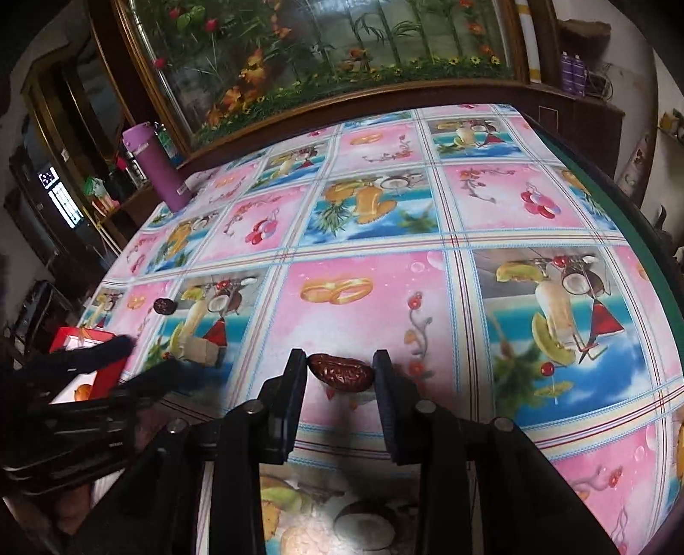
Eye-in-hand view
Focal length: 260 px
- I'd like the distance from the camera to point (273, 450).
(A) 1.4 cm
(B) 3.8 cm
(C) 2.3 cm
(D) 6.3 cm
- (D)
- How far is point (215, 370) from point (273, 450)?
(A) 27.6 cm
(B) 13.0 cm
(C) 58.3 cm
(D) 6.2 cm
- (B)
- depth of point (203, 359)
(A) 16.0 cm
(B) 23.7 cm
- (A)
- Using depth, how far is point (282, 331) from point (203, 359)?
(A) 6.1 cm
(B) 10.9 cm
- (A)
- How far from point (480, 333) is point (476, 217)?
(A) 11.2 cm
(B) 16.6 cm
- (A)
